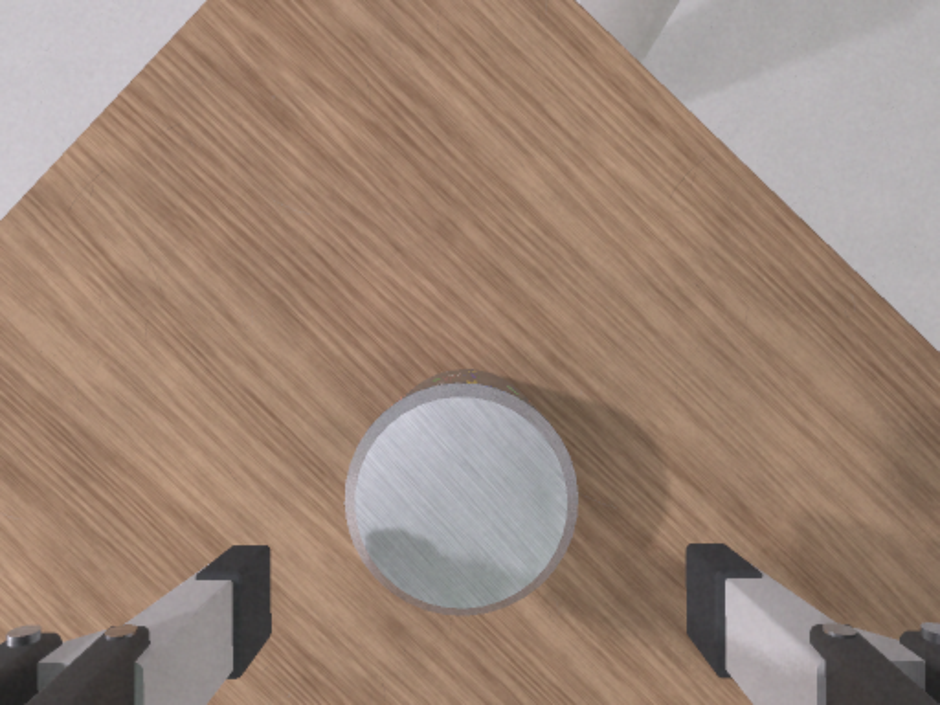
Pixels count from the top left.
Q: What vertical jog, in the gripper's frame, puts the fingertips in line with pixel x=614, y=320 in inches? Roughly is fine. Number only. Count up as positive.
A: 3
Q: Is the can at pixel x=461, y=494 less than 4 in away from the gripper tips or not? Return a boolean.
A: true
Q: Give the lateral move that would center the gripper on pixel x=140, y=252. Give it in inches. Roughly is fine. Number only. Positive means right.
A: -6
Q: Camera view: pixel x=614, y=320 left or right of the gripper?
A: right
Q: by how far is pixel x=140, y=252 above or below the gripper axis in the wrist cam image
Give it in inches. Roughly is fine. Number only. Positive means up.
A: 4
